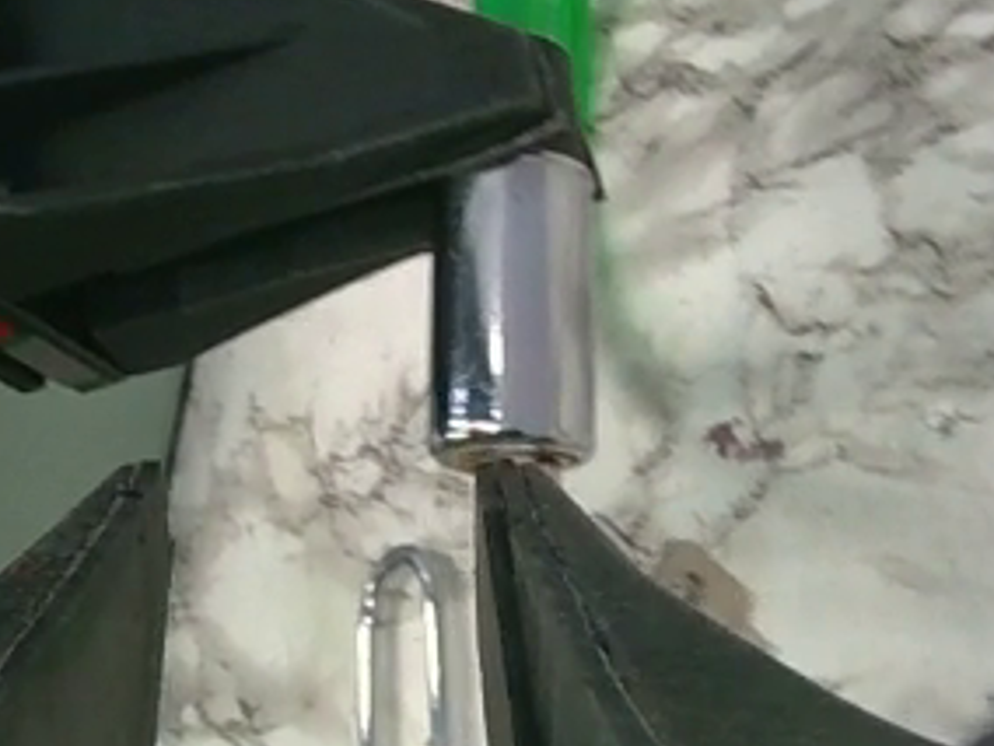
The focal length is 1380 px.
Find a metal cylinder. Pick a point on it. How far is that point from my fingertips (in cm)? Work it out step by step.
Where the fingertips would meet: at (327, 498), depth ≈ 14.9 cm
Metal cylinder: at (516, 292), depth ≈ 17.4 cm
Forward = object depth − fingertip depth = 17.4 − 14.9 = 2.5 cm
Right of the fingertips ≈ 2.3 cm
Down from the fingertips ≈ -2.3 cm
Total distance = √(forward² + right² + down²) = √(2.5² + 2.3² + (-2.3)²) = 4.1 cm
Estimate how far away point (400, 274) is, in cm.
47.7
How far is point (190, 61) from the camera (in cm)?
18.9
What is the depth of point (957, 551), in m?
0.269
